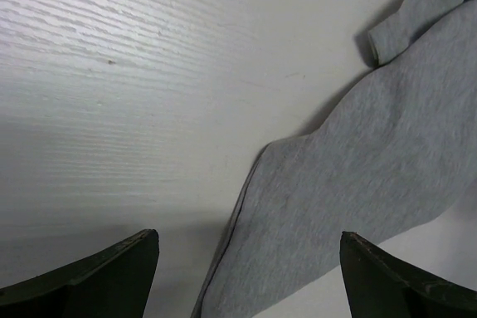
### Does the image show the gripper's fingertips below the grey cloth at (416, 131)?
yes

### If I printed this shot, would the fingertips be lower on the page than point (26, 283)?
no

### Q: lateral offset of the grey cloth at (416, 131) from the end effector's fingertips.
right 131 mm

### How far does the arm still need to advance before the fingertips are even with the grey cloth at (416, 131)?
about 128 mm

